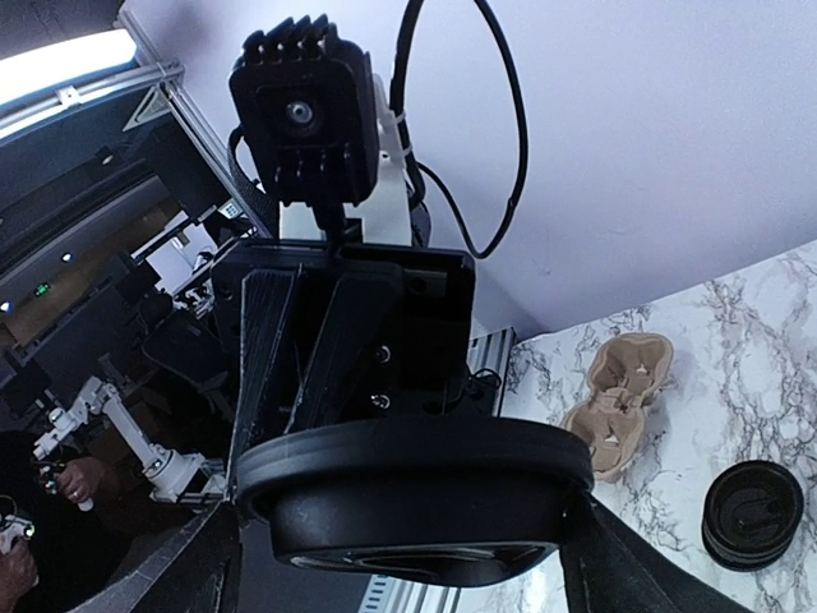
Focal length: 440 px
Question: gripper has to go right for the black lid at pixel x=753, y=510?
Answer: yes

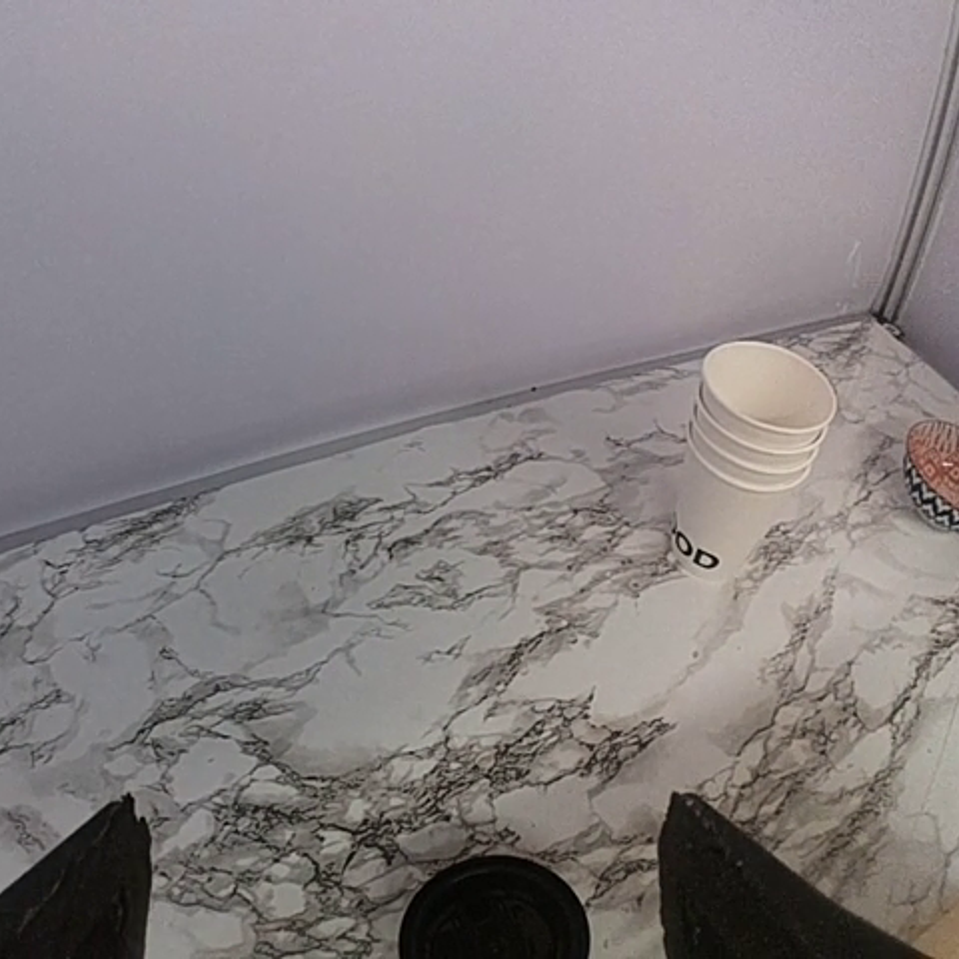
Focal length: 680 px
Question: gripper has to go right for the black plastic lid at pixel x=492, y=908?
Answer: yes

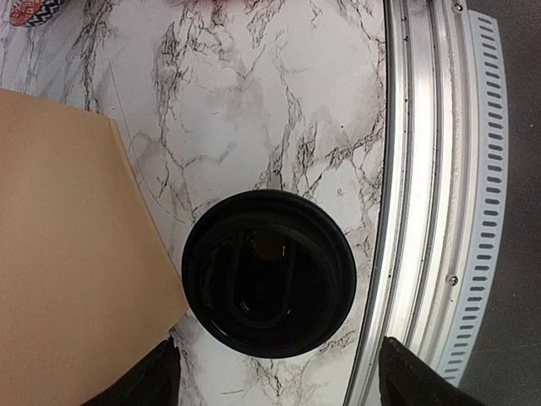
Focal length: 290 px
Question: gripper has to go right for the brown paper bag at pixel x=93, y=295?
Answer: no

